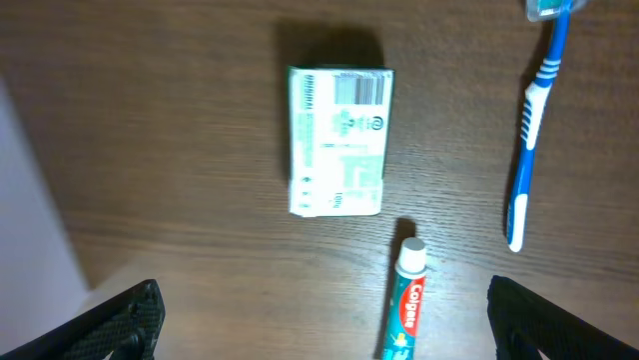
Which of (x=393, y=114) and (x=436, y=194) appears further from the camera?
(x=436, y=194)

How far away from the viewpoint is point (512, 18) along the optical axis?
0.588ft

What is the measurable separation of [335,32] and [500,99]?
109mm

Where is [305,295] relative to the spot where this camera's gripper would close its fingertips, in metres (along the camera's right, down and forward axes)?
(-0.009, 0.060, 0.169)

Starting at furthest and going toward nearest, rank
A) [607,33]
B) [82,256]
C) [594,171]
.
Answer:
[82,256] → [594,171] → [607,33]

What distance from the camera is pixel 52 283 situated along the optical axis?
22.4 cm

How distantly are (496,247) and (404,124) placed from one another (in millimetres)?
124

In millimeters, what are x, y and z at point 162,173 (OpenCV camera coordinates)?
(-105, -4, 221)

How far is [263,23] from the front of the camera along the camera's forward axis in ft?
0.596

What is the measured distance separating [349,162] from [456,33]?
9.5 cm

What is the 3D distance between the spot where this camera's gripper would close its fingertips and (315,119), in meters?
0.105

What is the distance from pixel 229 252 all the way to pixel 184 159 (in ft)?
0.258

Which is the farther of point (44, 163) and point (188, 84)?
point (44, 163)

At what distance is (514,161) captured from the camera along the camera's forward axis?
8.43 inches

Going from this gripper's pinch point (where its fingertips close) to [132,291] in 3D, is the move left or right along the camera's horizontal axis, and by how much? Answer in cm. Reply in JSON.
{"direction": "left", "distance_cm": 4.8}

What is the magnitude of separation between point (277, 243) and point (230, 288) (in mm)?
60

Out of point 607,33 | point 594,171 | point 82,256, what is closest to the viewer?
point 607,33

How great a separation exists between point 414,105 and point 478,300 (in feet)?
0.575

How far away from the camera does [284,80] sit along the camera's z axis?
0.195 m

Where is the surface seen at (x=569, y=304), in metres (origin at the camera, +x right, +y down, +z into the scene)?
(0.210, 0.104, 0.267)

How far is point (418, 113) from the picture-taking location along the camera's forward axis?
0.202 meters

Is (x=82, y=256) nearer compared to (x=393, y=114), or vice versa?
(x=393, y=114)

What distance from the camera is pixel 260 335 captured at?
0.933 ft

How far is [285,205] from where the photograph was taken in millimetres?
229

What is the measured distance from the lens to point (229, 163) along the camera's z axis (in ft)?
0.712

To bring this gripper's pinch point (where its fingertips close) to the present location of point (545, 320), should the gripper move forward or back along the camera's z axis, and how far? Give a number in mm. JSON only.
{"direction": "back", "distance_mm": 25}

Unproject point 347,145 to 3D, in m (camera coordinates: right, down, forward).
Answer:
(0.017, -0.019, 0.181)
